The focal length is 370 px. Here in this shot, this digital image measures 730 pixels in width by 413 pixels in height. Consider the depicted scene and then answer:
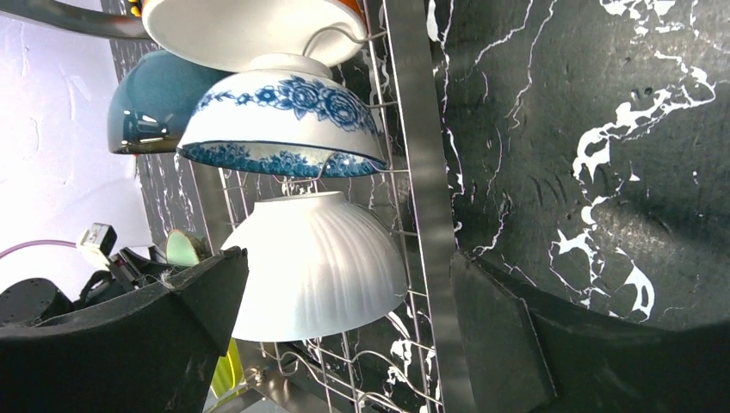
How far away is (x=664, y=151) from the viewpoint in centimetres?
17.0

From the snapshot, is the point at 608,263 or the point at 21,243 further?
the point at 21,243

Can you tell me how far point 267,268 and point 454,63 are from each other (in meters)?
0.167

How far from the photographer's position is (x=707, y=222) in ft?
0.542

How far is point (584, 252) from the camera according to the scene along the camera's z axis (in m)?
0.205

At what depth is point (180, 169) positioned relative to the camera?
61.2 cm

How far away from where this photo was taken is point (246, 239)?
0.200 metres

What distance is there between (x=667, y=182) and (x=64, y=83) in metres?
0.902

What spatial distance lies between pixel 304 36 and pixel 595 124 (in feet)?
0.587

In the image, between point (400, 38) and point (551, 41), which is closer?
point (551, 41)

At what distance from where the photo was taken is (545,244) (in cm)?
21.9

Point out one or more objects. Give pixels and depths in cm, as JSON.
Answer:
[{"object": "dark teal bowl", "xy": [151, 99], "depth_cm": 25.8}]

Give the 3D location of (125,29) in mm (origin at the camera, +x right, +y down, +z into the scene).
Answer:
(-200, -150, 306)

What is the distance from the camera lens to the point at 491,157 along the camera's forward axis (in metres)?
0.230

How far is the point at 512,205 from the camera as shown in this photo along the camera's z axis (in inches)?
8.96

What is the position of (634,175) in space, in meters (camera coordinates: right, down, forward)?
(0.131, -0.017, 0.180)

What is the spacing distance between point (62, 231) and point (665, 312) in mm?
919

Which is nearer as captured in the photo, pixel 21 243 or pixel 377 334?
pixel 377 334
